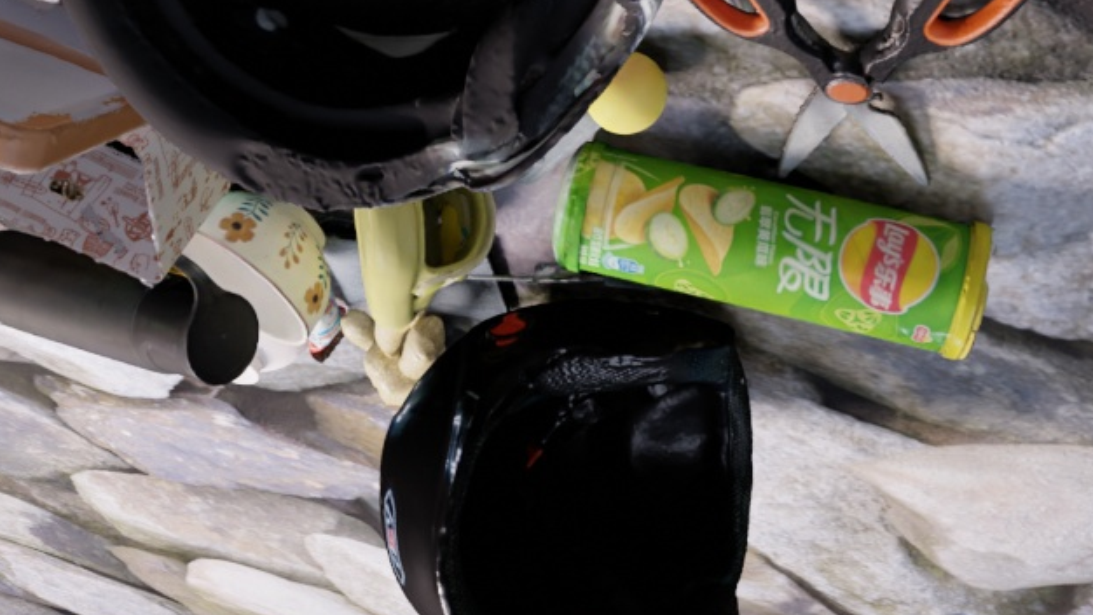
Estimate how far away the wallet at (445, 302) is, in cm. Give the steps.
Edges: (329, 268), (504, 272)
Actual size across the line of sight ≈ 11.4 cm
Apparent size = √((504 - 329)² + (272 - 268)²) = 175 px
Focal length ≈ 1600 px
Distance = focal length · actual size / apparent size = 1600 · 11.4 / 175 = 104.2 cm
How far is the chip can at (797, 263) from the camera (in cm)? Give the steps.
Edges: (559, 207), (985, 294)
Actual size across the line of sight ≈ 22.7 cm
Apparent size = √((985 - 559)² + (294 - 207)²) = 435 px
Distance = focal length · actual size / apparent size = 1600 · 22.7 / 435 = 83.5 cm
